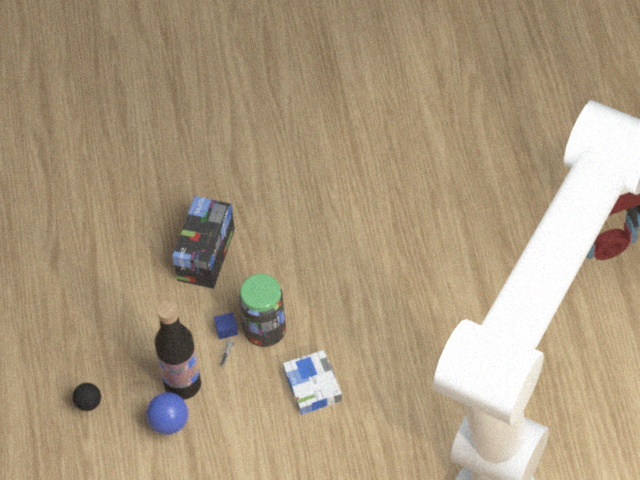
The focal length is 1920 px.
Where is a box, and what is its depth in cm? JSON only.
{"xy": [204, 242], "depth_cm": 312.8}
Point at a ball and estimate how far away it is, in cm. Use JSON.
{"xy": [86, 396], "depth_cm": 302.3}
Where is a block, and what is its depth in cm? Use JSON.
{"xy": [226, 325], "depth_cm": 310.2}
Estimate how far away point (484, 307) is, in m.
3.13
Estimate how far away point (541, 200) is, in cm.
324.2
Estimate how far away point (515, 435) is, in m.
2.64
